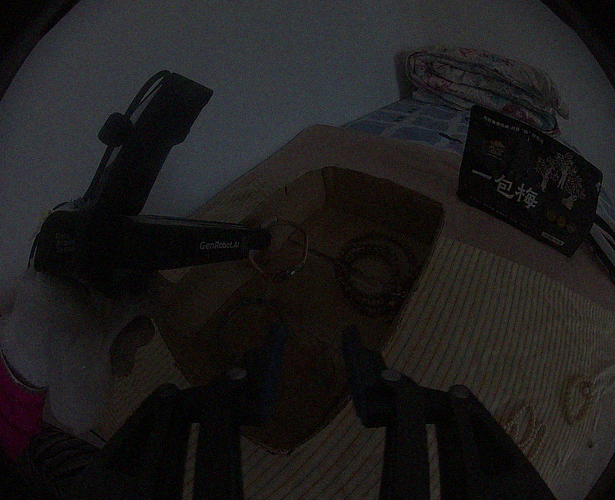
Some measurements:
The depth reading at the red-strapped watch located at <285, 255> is 10.9in.
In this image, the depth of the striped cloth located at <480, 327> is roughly 7.1in.
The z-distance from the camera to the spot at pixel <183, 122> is 3.5in.
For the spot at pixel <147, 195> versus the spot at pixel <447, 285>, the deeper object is the spot at pixel <447, 285>.
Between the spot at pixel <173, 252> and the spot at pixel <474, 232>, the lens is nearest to the spot at pixel <173, 252>.
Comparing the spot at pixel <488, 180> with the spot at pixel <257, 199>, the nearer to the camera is the spot at pixel <488, 180>.
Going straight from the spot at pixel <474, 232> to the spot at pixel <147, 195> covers 13.5in.
